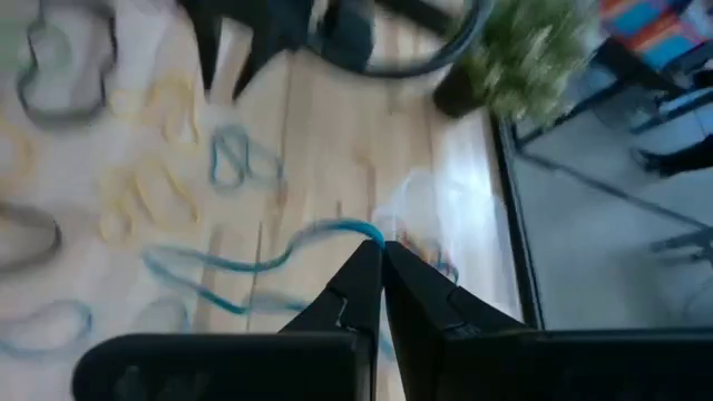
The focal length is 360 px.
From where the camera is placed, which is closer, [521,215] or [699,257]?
[521,215]

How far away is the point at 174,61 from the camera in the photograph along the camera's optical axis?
0.37 m

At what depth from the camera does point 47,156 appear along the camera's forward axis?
28.9cm

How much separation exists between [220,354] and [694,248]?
3634 mm

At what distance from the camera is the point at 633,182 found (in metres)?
2.77

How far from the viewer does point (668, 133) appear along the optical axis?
3.23 metres

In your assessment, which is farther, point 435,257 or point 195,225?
point 435,257

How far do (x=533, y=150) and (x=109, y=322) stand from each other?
2.40 m

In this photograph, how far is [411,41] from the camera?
0.59 metres

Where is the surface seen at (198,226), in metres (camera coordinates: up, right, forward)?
(-0.025, -0.139, 0.325)

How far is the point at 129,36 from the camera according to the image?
36.0cm

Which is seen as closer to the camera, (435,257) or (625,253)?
(435,257)

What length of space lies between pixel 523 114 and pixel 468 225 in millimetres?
158

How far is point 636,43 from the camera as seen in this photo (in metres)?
1.19

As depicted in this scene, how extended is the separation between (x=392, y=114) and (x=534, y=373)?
0.49 metres

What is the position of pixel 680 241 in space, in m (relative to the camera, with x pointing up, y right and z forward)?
(-0.302, 2.295, 2.525)

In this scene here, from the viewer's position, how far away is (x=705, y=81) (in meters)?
2.76
